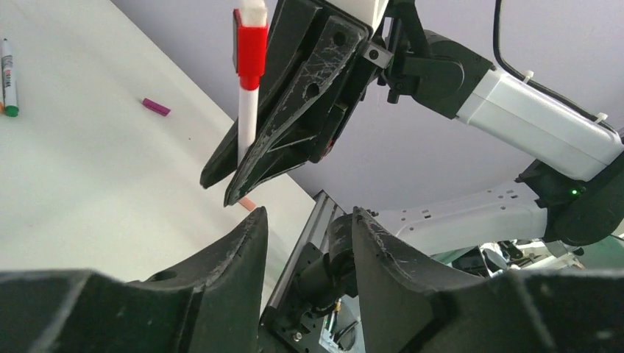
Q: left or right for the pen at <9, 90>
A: left
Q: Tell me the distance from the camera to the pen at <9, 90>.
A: approx. 336 millimetres
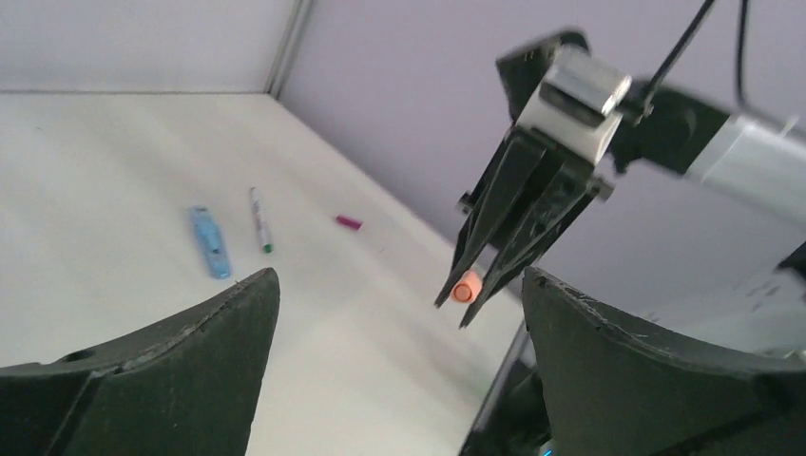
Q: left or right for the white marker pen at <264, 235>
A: left
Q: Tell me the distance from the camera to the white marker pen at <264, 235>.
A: approx. 539 millimetres
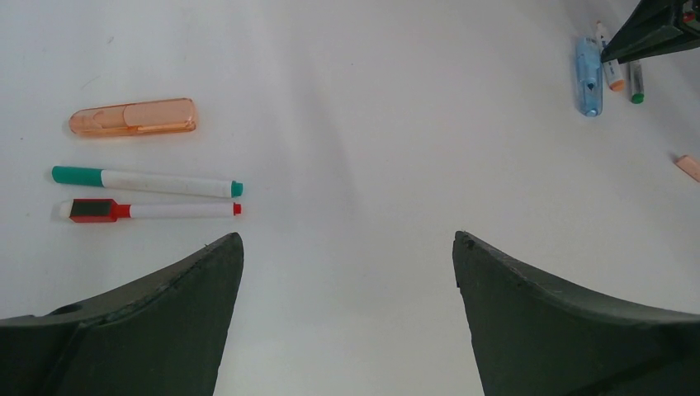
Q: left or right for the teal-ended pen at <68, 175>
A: left
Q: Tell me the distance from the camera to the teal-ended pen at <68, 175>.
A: approx. 237 millimetres
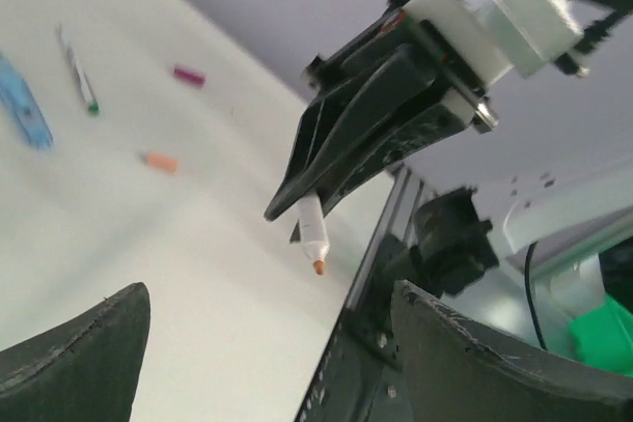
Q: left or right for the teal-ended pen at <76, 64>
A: left
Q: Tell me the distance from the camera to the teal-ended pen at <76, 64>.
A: approx. 477 millimetres
